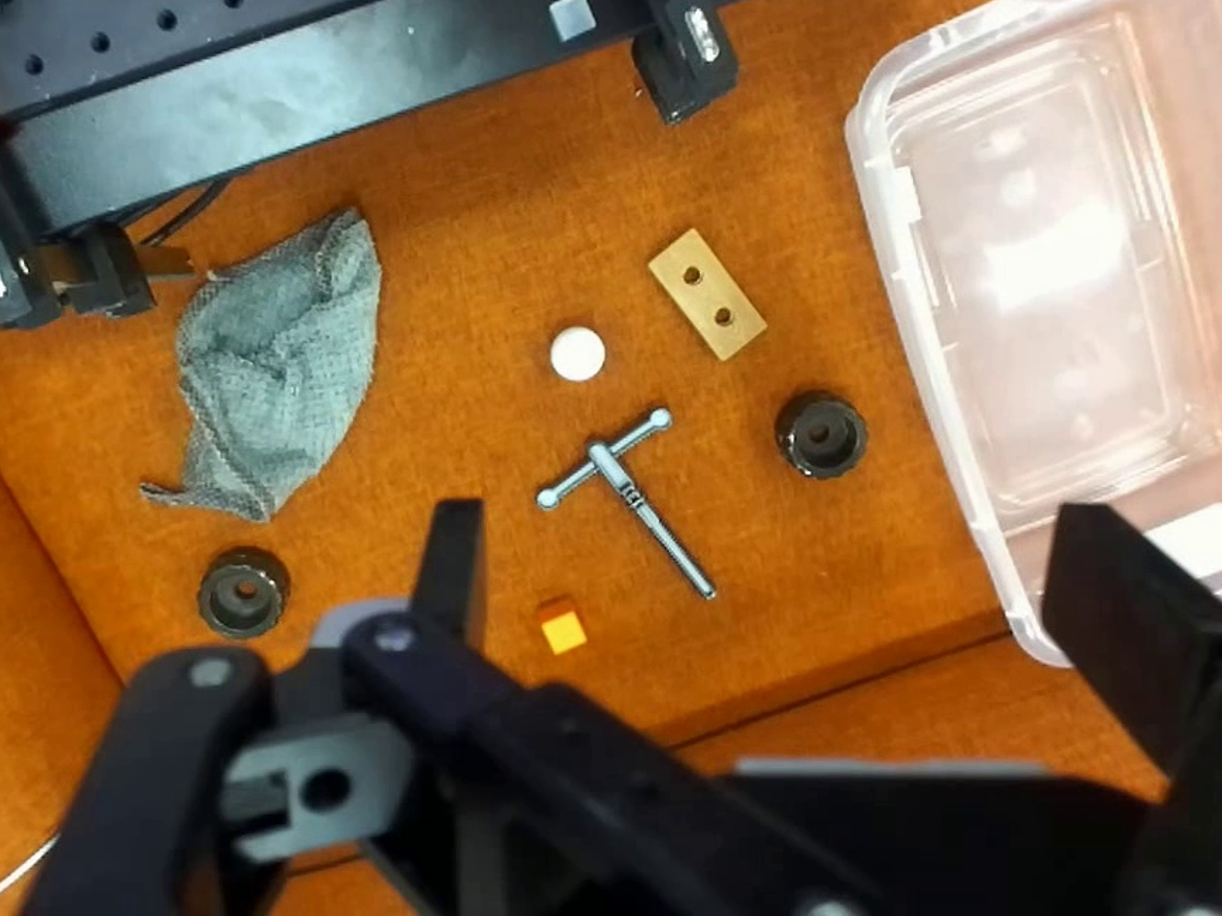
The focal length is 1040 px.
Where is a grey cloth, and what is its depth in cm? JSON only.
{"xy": [281, 314], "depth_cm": 67.4}
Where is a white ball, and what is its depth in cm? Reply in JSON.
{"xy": [576, 353], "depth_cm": 68.1}
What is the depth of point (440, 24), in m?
0.371
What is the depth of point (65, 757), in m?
0.709
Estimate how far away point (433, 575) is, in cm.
13.3
